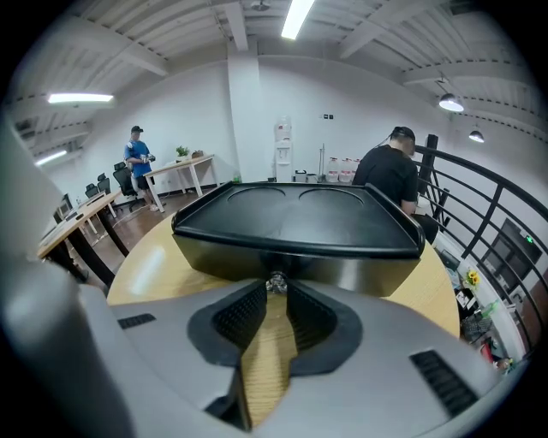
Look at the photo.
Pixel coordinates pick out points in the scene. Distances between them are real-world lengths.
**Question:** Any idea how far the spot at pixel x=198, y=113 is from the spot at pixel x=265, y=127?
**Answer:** Straight-line distance, the spot at pixel x=198, y=113 to the spot at pixel x=265, y=127: 1.38 metres.

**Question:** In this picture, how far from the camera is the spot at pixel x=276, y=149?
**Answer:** The z-distance from the camera to the spot at pixel x=276, y=149 is 2.21 metres.

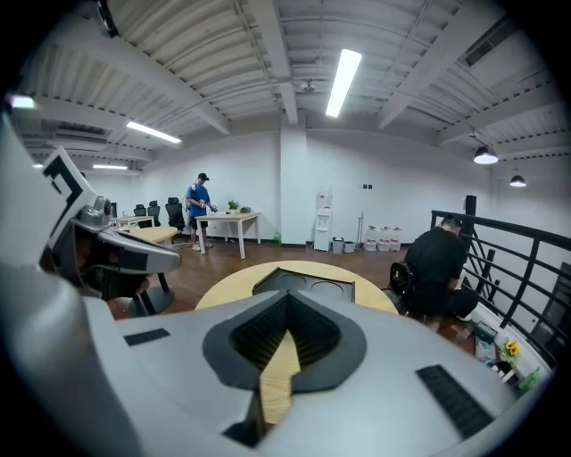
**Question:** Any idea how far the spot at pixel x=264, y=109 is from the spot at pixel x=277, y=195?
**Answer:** Straight-line distance, the spot at pixel x=264, y=109 to the spot at pixel x=277, y=195: 1.92 metres.

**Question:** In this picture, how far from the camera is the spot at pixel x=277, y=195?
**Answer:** The z-distance from the camera to the spot at pixel x=277, y=195 is 2.94 metres.

